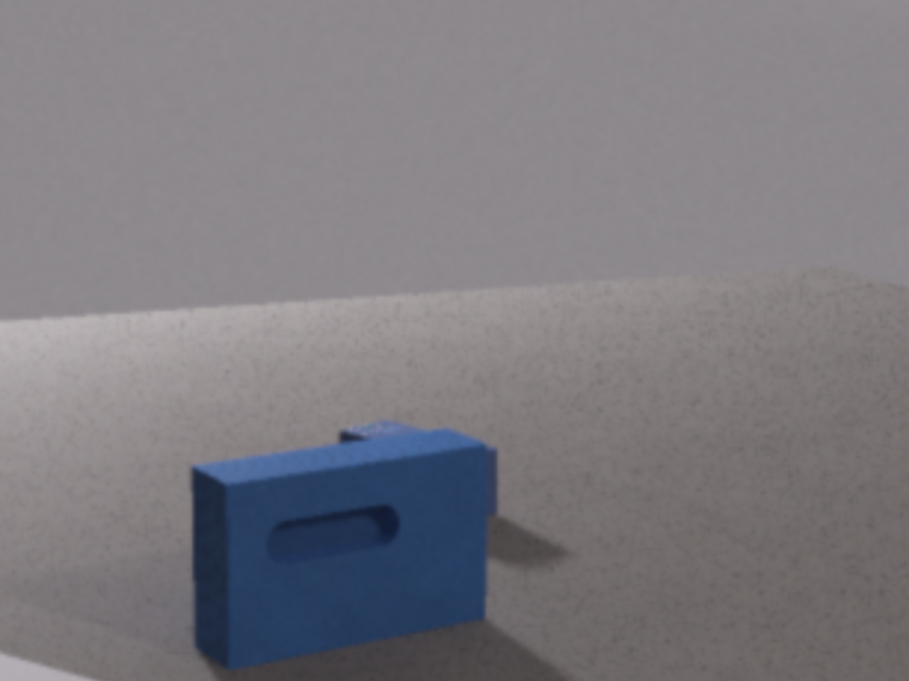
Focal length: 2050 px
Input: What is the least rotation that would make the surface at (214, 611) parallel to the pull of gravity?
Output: Roughly 0°.
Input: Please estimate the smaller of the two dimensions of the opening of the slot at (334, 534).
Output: Roughly 19 mm.
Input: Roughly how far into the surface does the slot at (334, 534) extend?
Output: Roughly 12 mm.
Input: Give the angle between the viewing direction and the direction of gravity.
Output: Roughly 78°.
